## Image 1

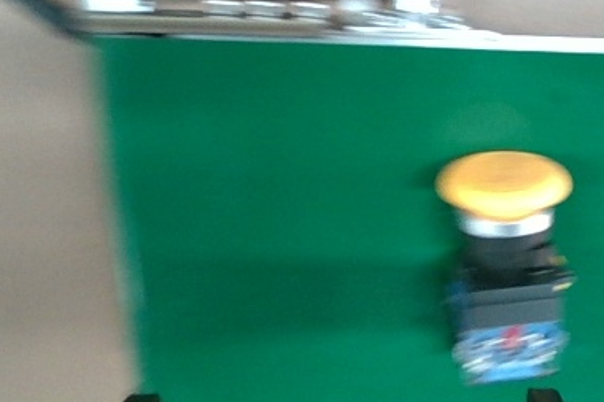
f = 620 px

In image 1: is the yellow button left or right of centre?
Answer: right
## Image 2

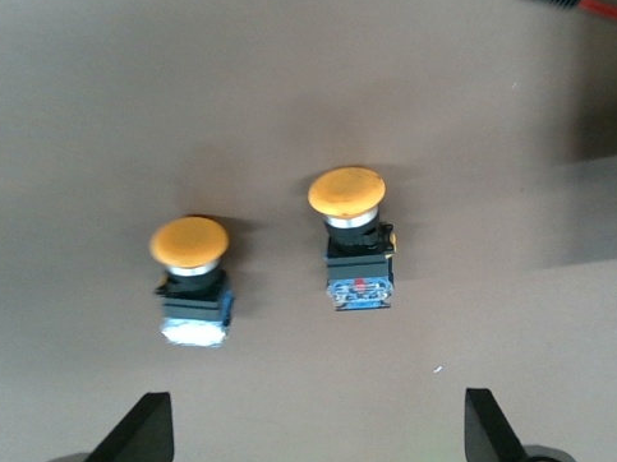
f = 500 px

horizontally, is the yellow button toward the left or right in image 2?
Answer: left
